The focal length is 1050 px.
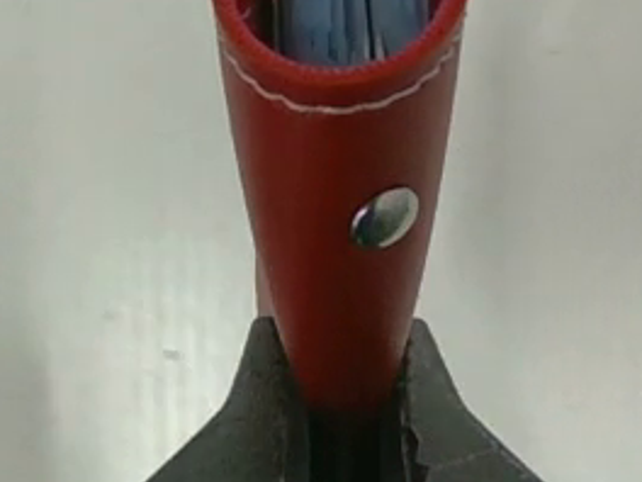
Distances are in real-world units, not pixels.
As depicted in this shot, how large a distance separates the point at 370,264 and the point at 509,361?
0.18 meters

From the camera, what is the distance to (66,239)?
11.52 inches

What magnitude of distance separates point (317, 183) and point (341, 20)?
1.3 cm

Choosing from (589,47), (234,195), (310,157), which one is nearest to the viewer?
(310,157)

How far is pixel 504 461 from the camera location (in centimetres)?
9.3

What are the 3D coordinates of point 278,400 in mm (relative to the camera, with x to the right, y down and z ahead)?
(-4, 16, 109)

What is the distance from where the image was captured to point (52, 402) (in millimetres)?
293

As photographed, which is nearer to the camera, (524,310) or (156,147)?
(524,310)

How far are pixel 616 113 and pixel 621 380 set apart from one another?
0.07 m

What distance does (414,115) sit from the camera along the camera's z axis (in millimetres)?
82

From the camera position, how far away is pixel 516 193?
26.6 cm

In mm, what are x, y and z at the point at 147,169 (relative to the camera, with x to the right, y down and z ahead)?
(-47, -20, 287)

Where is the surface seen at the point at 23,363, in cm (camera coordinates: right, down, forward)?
(-8.2, 3.4, 29.5)

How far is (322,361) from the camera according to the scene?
0.349ft

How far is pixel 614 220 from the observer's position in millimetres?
261

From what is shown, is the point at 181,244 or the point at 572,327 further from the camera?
the point at 181,244

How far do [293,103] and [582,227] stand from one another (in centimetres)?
19.5

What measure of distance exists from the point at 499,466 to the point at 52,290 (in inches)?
8.69

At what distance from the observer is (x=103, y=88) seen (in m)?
0.29

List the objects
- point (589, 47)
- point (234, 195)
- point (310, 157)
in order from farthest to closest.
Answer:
point (234, 195) > point (589, 47) > point (310, 157)

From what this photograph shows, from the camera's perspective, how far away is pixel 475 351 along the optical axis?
0.879 feet

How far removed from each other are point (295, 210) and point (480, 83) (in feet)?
0.61
